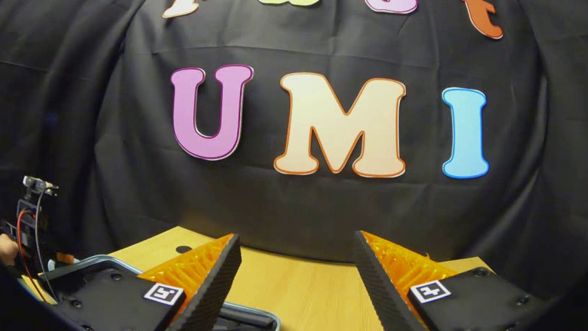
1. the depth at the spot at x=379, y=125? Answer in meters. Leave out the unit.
0.587
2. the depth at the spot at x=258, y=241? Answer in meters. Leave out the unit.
0.703
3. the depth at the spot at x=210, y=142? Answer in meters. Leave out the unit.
0.640
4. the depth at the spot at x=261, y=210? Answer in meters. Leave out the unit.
0.665
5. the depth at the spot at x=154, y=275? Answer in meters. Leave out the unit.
0.090
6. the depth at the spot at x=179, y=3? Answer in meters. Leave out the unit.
0.625
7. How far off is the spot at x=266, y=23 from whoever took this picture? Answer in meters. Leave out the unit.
0.600
